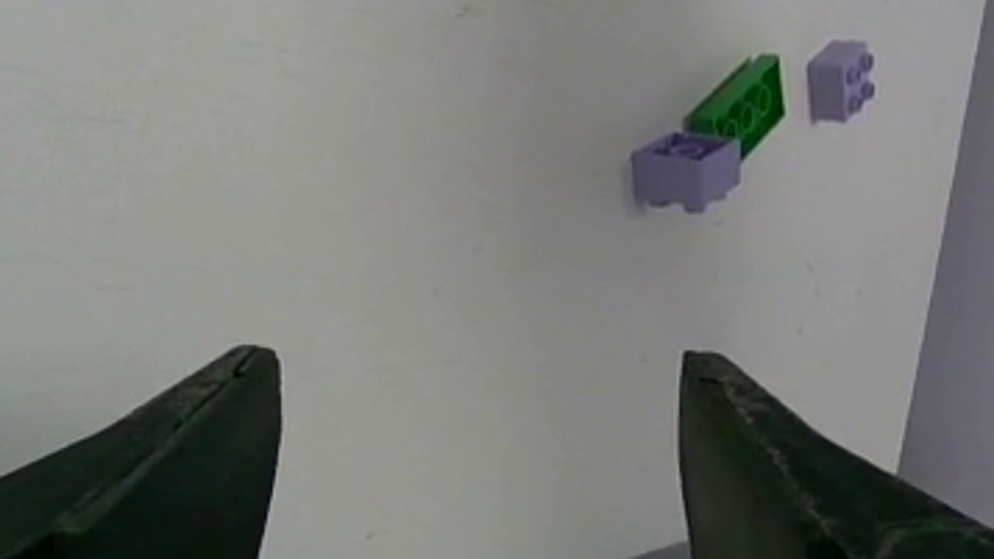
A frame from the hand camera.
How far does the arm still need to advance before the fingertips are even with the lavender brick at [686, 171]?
212 millimeters
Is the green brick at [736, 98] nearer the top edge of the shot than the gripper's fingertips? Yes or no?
yes
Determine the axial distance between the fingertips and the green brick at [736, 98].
269 millimeters
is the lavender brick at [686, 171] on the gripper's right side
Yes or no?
yes
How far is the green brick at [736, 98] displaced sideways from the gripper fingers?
right: 100 millimeters
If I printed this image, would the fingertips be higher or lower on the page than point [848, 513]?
higher
